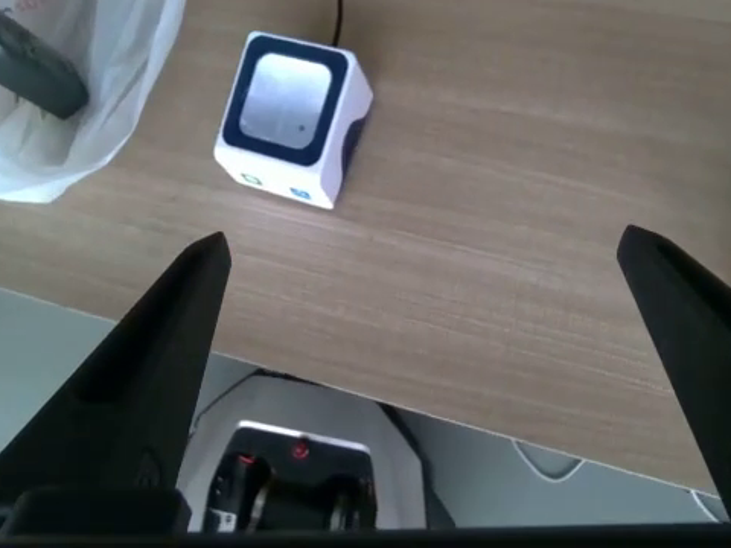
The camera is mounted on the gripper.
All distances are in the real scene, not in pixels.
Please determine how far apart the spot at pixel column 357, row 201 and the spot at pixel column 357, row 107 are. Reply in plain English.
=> My estimate is 0.077 metres.
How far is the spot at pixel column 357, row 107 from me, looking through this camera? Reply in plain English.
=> That's 0.406 metres.
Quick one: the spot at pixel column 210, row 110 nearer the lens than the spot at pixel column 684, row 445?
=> no
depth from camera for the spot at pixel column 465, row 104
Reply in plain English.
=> Maybe 0.421 metres.
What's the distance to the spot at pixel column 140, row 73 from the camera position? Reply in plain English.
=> That's 0.430 metres.
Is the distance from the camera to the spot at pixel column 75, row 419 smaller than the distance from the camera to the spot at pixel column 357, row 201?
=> yes
